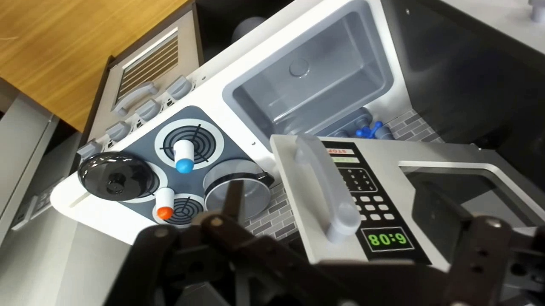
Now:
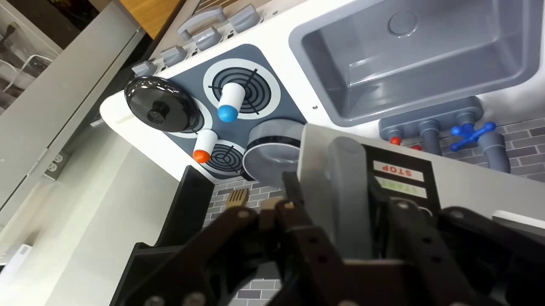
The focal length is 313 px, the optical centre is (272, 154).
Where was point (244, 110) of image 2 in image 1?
[195, 161]
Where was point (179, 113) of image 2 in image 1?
[132, 181]
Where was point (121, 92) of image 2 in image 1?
[74, 174]
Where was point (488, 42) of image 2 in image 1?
[358, 69]
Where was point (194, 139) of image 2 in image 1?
[152, 201]
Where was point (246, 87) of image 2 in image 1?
[194, 141]
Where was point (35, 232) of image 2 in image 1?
out of view
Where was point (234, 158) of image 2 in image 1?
[192, 208]
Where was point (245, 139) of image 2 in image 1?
[200, 186]
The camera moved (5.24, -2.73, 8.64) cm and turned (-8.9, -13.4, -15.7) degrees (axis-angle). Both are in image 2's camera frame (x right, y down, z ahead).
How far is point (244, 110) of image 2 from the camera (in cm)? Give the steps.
In image 1: (195, 161)
Lens distortion: small
Corrected for the turn = (195, 161) rotated by (8.9, 13.4, 15.7) degrees = (276, 102)
Parallax in x = 276 − 244 = 32 px
Pixels from centre = 276 − 272 = 4 px
Depth = (focal length × move right − pixels from centre × move ahead) / parallax = (313 × 5.24 − 4 × 8.64) / 32 = (1640.12 − 34.56) / 32 = 1605.56 / 32 = 50.2 cm
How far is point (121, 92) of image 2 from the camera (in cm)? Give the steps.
In image 1: (74, 174)
Lens distortion: small
Corrected for the turn = (74, 174) rotated by (8.9, 13.4, 15.7) degrees = (170, 86)
Parallax in x = 170 − 121 = 49 px
Pixels from centre = 170 − 272 = -102 px
Depth = (focal length × move right − pixels from centre × move ahead) / parallax = (313 × 5.24 − (-102) × 8.64) / 49 = (1640.12 − (-881.28)) / 49 = 2521.4 / 49 = 51.5 cm
